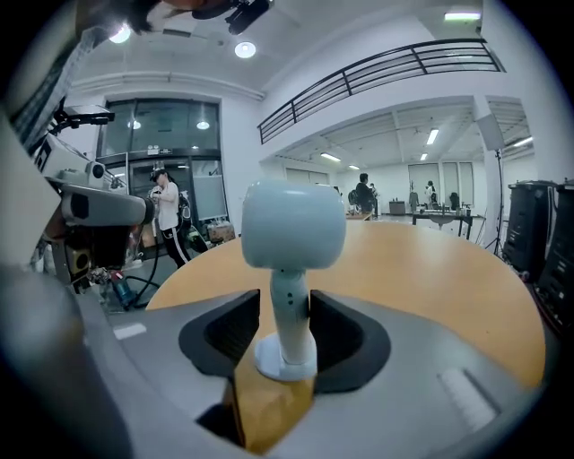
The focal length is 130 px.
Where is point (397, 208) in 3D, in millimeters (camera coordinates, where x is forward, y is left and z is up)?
(3986, -3879, 634)

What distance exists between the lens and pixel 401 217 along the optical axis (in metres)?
3.756

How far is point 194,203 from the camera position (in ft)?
9.567

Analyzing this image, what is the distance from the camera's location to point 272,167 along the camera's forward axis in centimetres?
397.7

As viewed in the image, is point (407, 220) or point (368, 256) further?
point (407, 220)

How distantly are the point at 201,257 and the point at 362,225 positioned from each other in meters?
0.733

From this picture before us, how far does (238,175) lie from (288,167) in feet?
5.423

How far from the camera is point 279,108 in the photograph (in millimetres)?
2700

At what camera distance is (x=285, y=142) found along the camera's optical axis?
2836mm

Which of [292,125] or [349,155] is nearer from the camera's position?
[292,125]

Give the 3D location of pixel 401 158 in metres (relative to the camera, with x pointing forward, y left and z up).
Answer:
(3.444, -3.791, 2.280)

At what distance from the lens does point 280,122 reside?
2.897 meters

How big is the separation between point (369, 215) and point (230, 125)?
4.060 meters

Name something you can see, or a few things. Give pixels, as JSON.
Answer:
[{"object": "table", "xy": [431, 268]}]

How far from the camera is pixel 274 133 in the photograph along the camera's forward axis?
314.7 cm

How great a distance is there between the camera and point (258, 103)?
3306 millimetres

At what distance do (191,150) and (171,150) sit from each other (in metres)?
0.481

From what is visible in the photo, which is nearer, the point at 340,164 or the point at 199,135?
the point at 199,135
